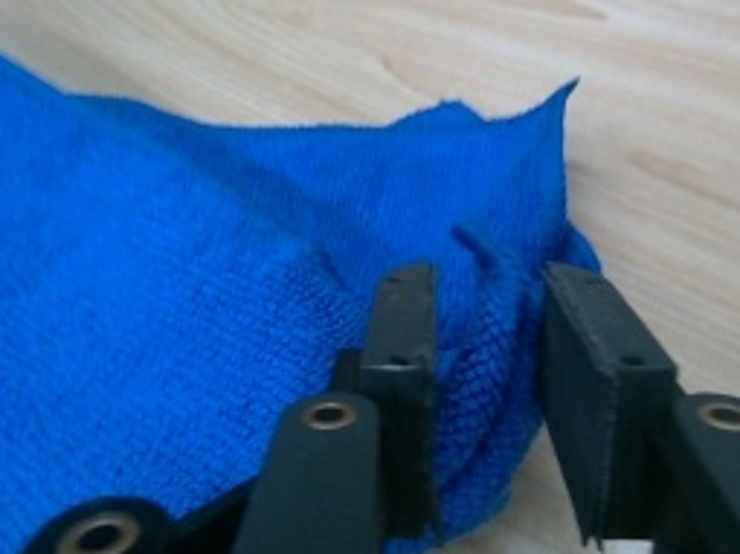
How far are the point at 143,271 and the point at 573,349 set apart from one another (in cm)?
10.9

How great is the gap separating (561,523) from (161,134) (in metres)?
0.151

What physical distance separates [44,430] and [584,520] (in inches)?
3.70

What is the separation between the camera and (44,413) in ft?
0.398

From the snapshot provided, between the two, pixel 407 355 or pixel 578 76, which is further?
pixel 578 76

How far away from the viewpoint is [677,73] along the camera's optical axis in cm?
18.2

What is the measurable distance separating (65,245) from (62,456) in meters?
0.072

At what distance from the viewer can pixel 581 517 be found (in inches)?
3.10

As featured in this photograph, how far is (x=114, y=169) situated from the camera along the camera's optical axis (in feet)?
0.575

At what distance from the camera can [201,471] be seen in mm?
107

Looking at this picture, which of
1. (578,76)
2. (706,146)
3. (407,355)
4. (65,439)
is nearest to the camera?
(407,355)

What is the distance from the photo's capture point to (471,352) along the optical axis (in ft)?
0.310

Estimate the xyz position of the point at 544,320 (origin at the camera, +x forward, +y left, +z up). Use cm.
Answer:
(9.6, -2.7, -0.7)

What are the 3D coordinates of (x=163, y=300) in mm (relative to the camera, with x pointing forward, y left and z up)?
(138, 43, -5)

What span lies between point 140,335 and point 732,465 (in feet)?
0.362

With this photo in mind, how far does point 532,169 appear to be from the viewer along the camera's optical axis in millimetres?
151

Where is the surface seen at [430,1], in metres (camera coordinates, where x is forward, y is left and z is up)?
(0.228, -0.023, 0.101)

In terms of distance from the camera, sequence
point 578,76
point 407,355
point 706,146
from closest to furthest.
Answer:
1. point 407,355
2. point 706,146
3. point 578,76

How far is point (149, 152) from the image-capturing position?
0.174 meters

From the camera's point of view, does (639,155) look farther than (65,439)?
Yes

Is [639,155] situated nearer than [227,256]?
No

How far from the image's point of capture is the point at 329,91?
0.212 metres

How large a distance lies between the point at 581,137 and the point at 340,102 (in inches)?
3.08
